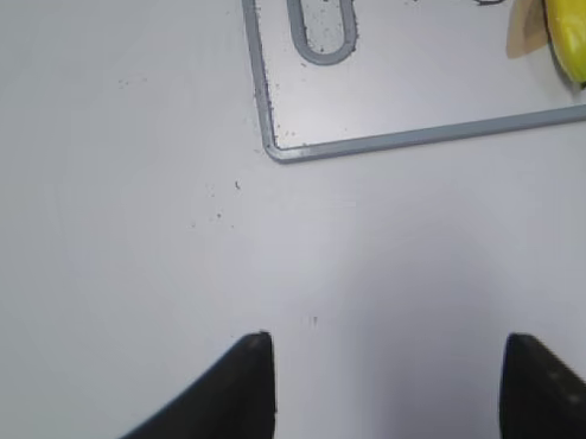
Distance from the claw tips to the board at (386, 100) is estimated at 26.7 cm.
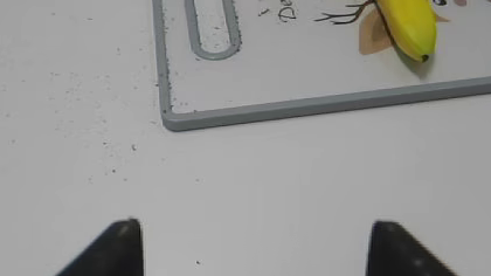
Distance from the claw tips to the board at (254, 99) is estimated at 30.3 cm.
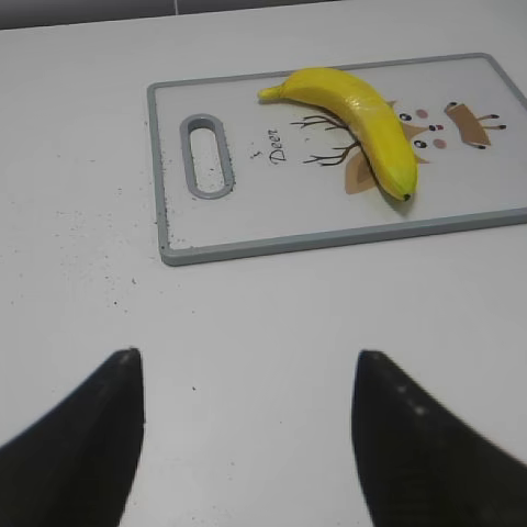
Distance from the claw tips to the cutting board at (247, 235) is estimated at 30.5 cm.
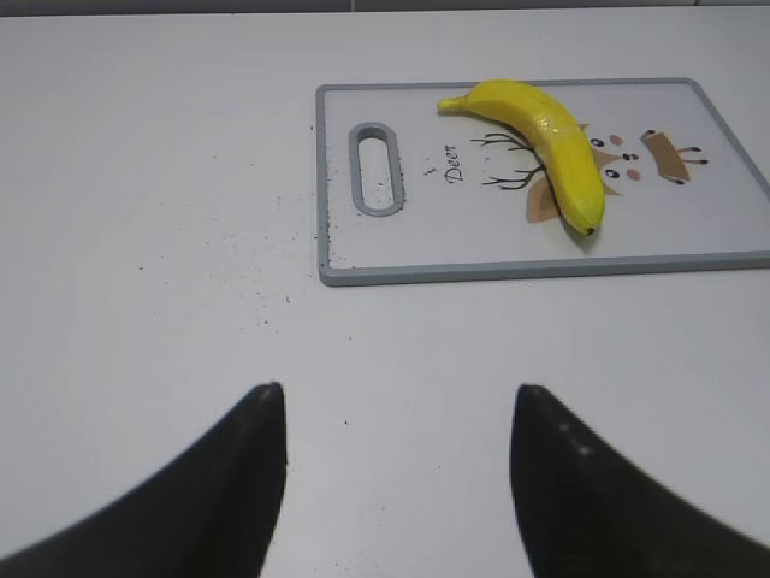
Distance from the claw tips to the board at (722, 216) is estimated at 42.1 cm.
